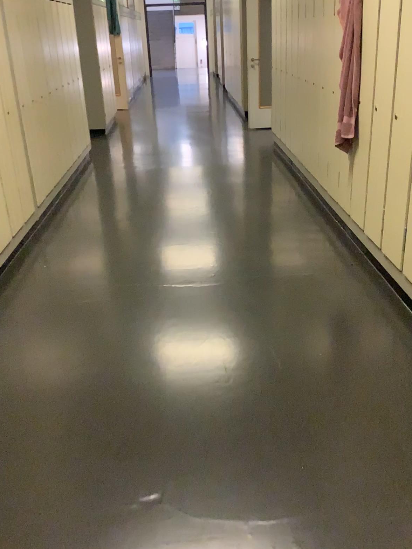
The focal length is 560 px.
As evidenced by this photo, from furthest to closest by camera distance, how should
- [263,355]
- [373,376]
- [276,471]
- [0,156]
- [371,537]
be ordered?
[0,156] > [263,355] > [373,376] > [276,471] > [371,537]

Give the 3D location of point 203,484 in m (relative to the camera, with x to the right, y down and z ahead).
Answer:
(-0.01, 0.71, 1.93)

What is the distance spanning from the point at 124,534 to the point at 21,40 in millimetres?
3786

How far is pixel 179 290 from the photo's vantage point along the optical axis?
3359 millimetres

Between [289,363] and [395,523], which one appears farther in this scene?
[289,363]

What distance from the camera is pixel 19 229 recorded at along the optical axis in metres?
3.98

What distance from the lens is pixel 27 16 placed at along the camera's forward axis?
447cm

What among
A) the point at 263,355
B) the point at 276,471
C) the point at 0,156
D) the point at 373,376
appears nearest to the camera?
the point at 276,471

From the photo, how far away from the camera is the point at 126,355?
271 cm

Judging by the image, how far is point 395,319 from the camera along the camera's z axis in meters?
2.88

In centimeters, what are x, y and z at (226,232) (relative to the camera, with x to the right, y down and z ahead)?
(16, -32, 425)

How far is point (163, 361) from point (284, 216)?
86.8 inches

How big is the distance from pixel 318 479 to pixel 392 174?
1727 millimetres

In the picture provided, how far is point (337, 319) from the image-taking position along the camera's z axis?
293 cm

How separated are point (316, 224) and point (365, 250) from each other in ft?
2.41

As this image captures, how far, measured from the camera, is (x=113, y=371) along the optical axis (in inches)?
102

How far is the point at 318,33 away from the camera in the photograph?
436cm

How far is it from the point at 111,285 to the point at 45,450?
57.0 inches

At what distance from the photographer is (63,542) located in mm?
1761

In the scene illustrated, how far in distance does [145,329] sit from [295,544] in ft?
4.83

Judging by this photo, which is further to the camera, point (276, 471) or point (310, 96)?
point (310, 96)

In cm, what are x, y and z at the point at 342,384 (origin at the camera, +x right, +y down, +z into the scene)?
(59, 47, 240)

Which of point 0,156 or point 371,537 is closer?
point 371,537
